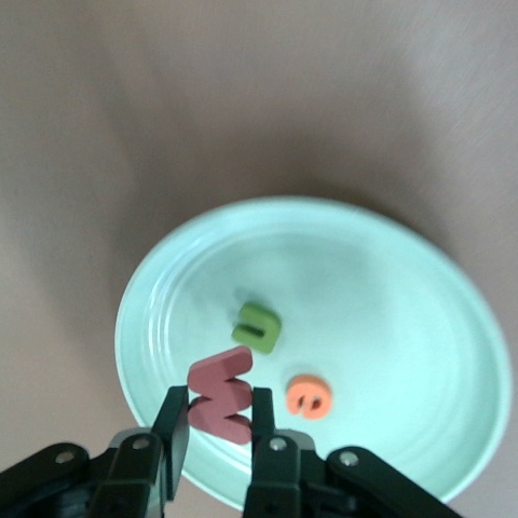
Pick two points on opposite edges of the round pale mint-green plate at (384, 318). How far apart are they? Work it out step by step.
Real size ≈ 18.8 cm
Edge pixels: (127, 286), (511, 381)
Size in pixels = √((511 − 127)² + (381 − 286)²) = 396 px
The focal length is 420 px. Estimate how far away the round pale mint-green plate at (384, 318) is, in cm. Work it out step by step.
Distance from the camera = focal length × real size ÷ size in pixels = 420 × 18.8 ÷ 396 = 19.9 cm
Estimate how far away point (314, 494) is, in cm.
10.6
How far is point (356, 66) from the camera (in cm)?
18.2
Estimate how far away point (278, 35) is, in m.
0.18
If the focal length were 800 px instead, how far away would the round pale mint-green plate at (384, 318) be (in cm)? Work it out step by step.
Distance from the camera = focal length × real size ÷ size in pixels = 800 × 18.8 ÷ 396 = 38.0 cm
